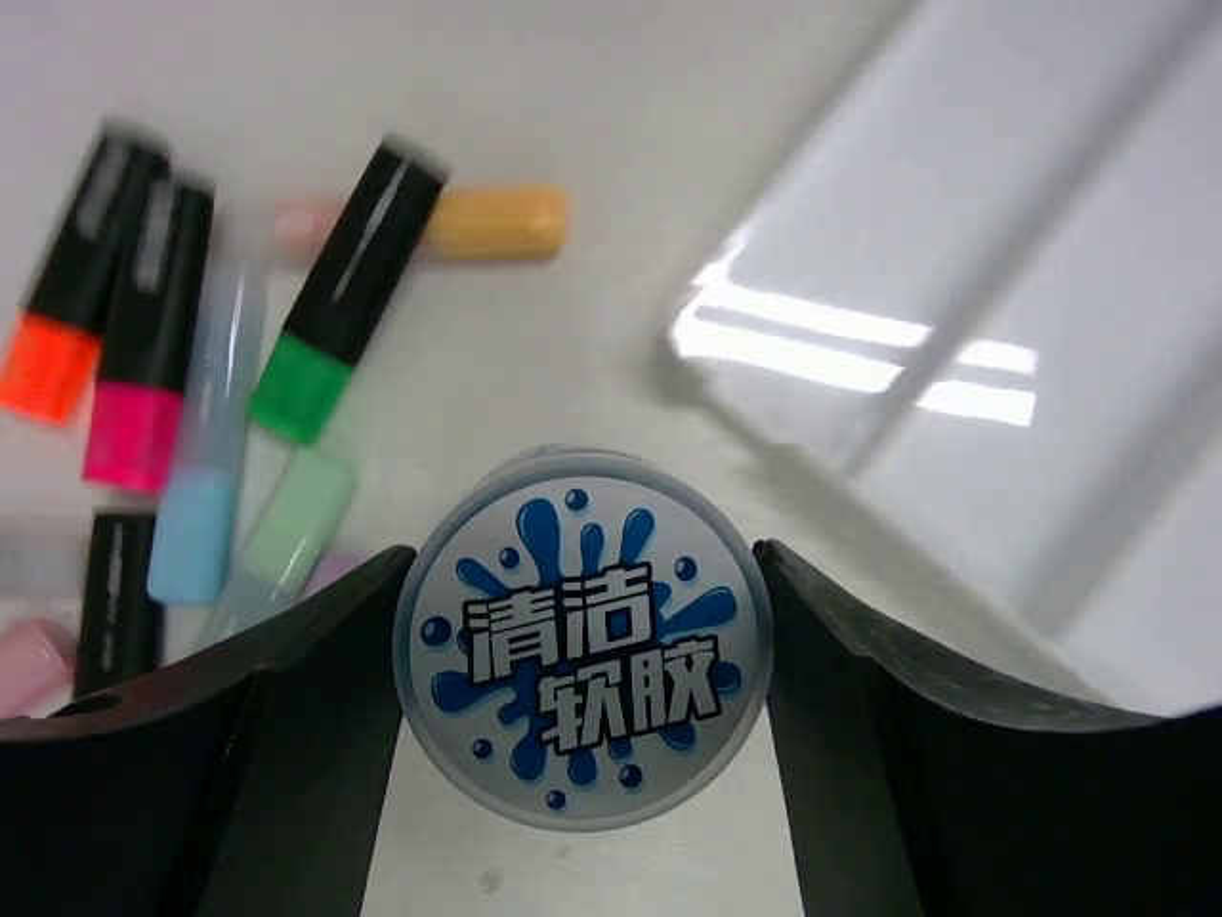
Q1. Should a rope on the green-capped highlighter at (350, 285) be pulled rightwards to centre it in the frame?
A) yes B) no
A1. A

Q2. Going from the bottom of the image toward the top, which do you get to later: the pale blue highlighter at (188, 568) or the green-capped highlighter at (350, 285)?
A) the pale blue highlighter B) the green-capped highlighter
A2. B

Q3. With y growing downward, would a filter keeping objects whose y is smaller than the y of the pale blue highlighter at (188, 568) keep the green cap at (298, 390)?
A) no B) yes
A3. B

